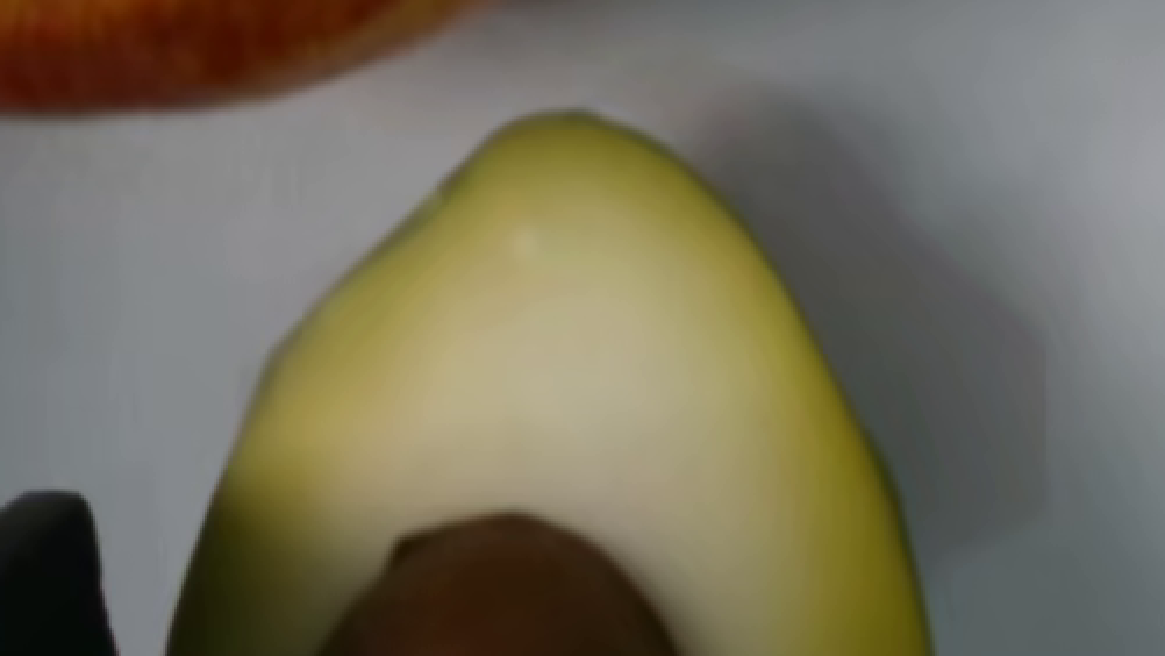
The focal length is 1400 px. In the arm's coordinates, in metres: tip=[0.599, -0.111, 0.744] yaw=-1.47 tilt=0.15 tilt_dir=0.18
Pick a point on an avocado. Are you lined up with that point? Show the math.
Avocado: at (556, 403)
Going straight down, the gripper lands at: (649, 536)
Error right in the picture ≈ -0.007 m
Error up in the picture ≈ 0.013 m
Picture right, in the arm's axes = (cos(yaw), sin(yaw)) = (cos(-1.47), sin(-1.47)) = (0.101, -0.995)
Picture up, in the arm's axes = (-sin(yaw), cos(yaw)) = (0.995, 0.101)
Move = error right · picture right + error up · picture up = -0.007 · (0.101, -0.995) + 0.013 · (0.995, 0.101) = (0.012, 0.008) m
Target = tip + move = (0.599, -0.111) + (0.012, 0.008) = (0.611, -0.103) m
Distance to move = √(0.012² + 0.008²) = 0.014 m
Lined up (within 0.02 m)? 0.014 < 0.02, so yes
